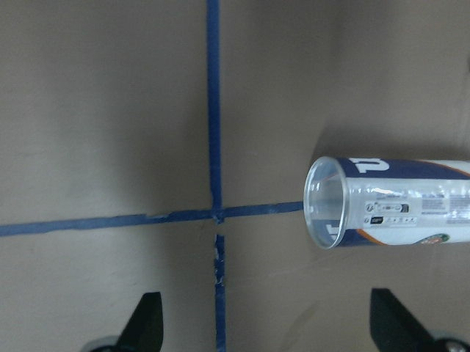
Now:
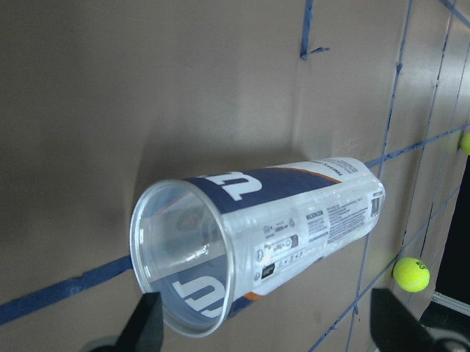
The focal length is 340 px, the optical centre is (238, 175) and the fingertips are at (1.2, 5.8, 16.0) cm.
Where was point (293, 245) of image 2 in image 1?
[403, 211]
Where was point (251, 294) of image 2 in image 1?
[363, 232]
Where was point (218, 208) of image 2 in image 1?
[345, 174]
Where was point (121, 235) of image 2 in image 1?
[300, 187]
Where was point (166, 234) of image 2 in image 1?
[328, 194]
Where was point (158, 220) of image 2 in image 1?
[323, 184]
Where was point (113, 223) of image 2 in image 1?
[296, 180]
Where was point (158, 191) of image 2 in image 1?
[322, 163]
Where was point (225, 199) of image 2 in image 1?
[352, 170]
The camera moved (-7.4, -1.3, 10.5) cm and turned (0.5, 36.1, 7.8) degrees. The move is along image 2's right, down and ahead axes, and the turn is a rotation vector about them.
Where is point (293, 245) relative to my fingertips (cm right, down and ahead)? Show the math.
Same point in image 1: (403, 211)
Lens distortion: small
Without the rotation = (403, 211) rotated by (-0.5, -36.1, -7.8) degrees = (181, 204)
Parallax in x = 181 - 293 = -112 px
Pixels from centre = 181 - 238 = -57 px
Depth = (focal length · move right - pixels from centre · move ahead) / parallax = (340 · (-7.4) - (-57) · 10.5) / (-112) = (-2516 - (-598.5)) / (-112) = -1917.5 / (-112) = 17.1 cm
Right of the camera = (x - centre x) · depth / focal length = (293 - 238) · 17.1 / 340 = 2.8 cm
Down from the camera = (y - centre y) · depth / focal length = (245 - 175) · 17.1 / 340 = 3.5 cm
From the fingertips = (right, down, depth) - fingertips = (2.8, 3.5, 17.1) - (1.2, 5.8, 16.0) = (1.6, -2.3, 1.1) cm
Between the fingers? no
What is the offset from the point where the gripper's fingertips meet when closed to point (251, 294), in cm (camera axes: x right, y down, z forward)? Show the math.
Same point in image 1: (363, 232)
Lens distortion: small
Without the rotation = (363, 232) rotated by (-0.5, -36.1, -7.8) degrees = (148, 231)
Parallax in x = 148 - 251 = -103 px
Pixels from centre = 148 - 238 = -90 px
Depth = (focal length · move right - pixels from centre · move ahead) / parallax = (340 · (-7.4) - (-90) · 10.5) / (-103) = (-2516 - (-945)) / (-103) = -1571 / (-103) = 15.3 cm
Right of the camera = (x - centre x) · depth / focal length = (251 - 238) · 15.3 / 340 = 0.6 cm
Down from the camera = (y - centre y) · depth / focal length = (294 - 175) · 15.3 / 340 = 5.4 cm
From the fingertips = (right, down, depth) - fingertips = (0.6, 5.4, 15.3) - (1.2, 5.8, 16.0) = (-0.6, -0.4, -0.7) cm
Between the fingers? yes
